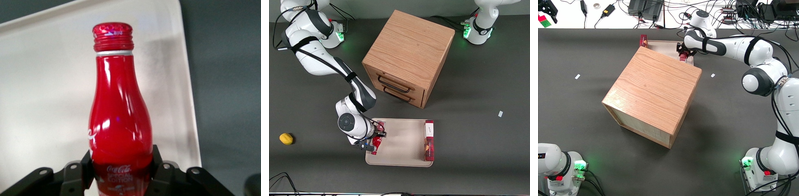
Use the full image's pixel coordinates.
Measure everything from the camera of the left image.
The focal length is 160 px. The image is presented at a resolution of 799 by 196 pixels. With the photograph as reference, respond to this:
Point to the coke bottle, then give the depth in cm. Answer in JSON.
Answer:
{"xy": [118, 118], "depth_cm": 10.7}

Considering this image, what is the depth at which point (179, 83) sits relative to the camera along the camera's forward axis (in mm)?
169

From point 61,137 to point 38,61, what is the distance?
103mm

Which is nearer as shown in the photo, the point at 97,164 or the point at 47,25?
the point at 97,164

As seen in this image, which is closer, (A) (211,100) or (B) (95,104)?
(B) (95,104)

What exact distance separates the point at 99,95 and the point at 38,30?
0.483 feet

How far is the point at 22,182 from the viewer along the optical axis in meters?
0.092

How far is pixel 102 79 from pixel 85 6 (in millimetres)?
116

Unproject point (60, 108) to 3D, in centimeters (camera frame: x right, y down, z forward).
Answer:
(-9.3, 1.4, 20.3)

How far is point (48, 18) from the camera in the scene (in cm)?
18.5

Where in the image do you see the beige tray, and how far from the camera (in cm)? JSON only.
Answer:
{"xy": [44, 81], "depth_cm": 20.1}

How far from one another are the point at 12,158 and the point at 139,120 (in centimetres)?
23.1

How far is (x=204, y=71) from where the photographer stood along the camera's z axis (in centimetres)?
16.4

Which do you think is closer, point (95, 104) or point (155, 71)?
point (95, 104)

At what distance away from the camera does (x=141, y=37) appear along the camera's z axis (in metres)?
0.170

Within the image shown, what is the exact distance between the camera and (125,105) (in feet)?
0.351

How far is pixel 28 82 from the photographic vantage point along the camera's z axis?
0.675 feet

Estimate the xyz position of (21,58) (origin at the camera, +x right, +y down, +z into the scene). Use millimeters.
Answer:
(-144, -52, 202)

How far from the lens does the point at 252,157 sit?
172 millimetres
